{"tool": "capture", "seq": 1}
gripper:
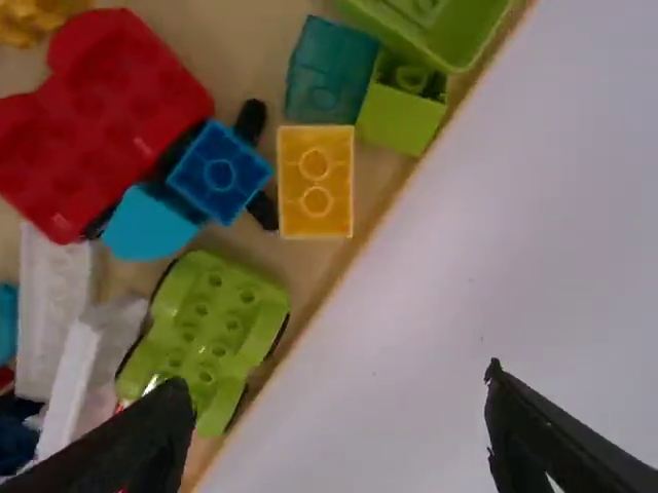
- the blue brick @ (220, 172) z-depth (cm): 17.0
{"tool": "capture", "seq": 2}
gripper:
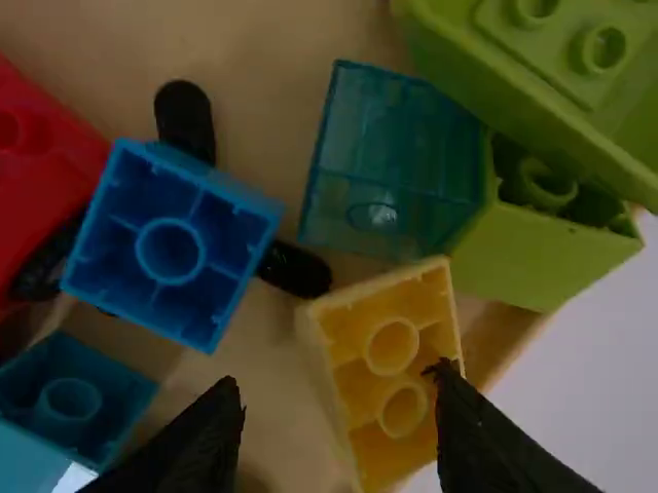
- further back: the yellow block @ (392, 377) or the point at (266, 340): point at (266, 340)
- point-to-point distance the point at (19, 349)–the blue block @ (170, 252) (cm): 6.5
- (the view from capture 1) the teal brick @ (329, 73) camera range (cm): 16.9
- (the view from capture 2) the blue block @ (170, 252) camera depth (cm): 8.3
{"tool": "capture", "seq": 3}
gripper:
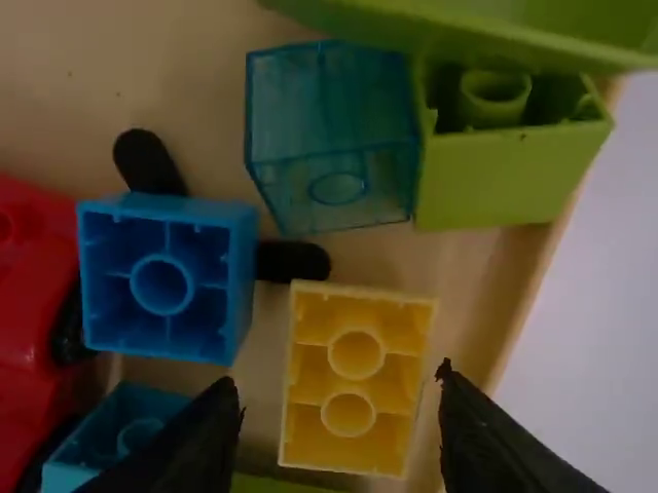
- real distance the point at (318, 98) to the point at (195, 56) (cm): 3.7
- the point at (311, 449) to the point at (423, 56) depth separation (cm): 2.1
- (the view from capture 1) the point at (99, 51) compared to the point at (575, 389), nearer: point at (99, 51)
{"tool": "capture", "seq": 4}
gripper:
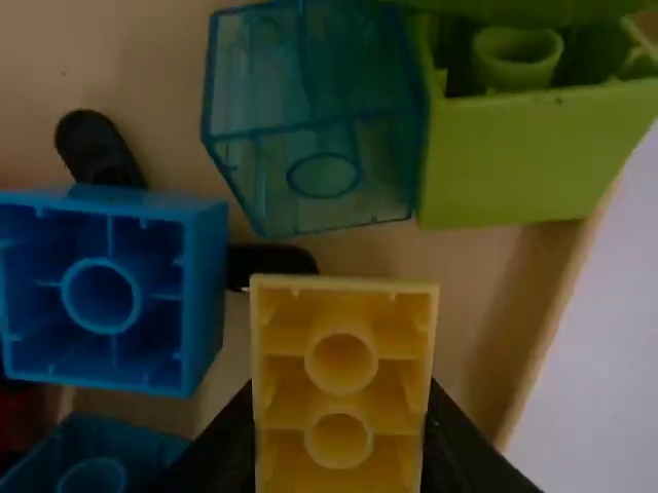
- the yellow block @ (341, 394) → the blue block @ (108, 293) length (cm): 4.6
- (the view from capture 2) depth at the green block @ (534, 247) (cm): 7.8
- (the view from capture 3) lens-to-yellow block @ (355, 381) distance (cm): 9.4
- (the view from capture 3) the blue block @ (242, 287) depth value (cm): 9.0
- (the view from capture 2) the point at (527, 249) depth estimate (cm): 7.9
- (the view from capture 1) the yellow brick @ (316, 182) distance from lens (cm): 17.5
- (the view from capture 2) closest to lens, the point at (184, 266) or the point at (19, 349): point at (184, 266)
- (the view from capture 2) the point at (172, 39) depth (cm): 9.2
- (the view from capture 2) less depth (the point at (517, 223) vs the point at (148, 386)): point at (517, 223)
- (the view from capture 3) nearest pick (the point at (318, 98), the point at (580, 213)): point at (318, 98)
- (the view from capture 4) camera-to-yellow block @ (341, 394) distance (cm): 7.0
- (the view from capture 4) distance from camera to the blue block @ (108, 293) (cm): 7.2
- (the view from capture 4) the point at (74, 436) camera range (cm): 9.8
